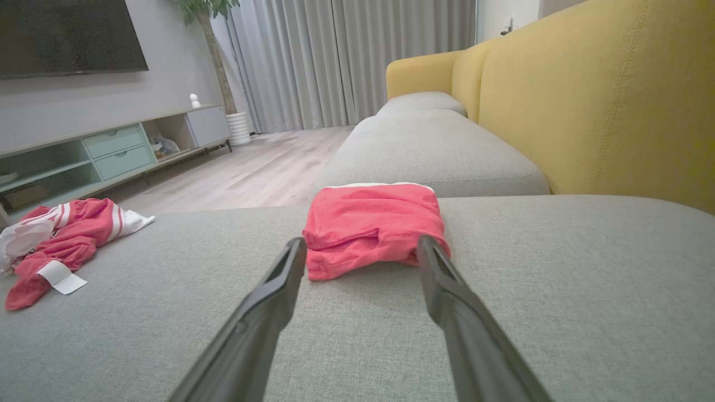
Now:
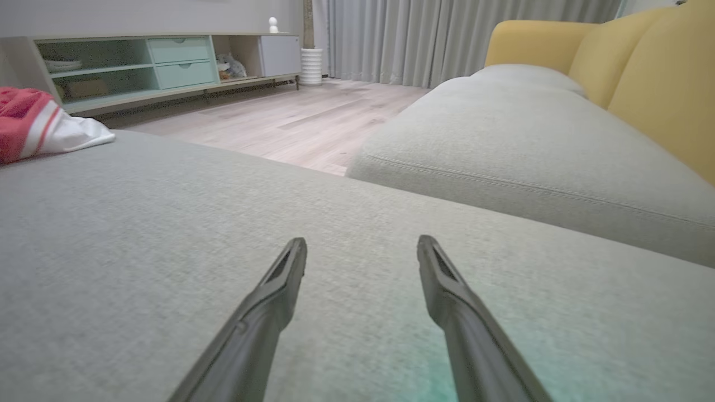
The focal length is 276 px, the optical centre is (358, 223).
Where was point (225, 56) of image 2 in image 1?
[155, 137]
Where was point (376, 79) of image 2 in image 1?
[300, 127]
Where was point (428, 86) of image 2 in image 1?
[347, 123]
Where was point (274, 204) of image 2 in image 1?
[292, 221]
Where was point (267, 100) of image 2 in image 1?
[206, 168]
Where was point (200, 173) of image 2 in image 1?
[240, 220]
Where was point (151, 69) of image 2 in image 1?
[89, 165]
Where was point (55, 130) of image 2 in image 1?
[125, 220]
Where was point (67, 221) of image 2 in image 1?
[196, 251]
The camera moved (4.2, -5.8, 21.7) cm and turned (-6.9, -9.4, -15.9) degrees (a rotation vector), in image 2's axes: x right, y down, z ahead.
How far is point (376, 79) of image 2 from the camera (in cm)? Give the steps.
In image 1: (300, 127)
Lens distortion: small
Corrected for the turn = (300, 127) rotated by (6.9, 9.4, 15.9) degrees = (378, 83)
Shift in y = 83 - 79 = 4 px, too small to triangulate
Depth by eye ≈ 347.3 cm
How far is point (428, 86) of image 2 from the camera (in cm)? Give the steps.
In image 1: (347, 123)
Lens distortion: small
Corrected for the turn = (347, 123) rotated by (6.9, 9.4, 15.9) degrees = (427, 89)
Shift in y = 89 - 86 = 3 px, too small to triangulate
Depth by eye ≈ 323.1 cm
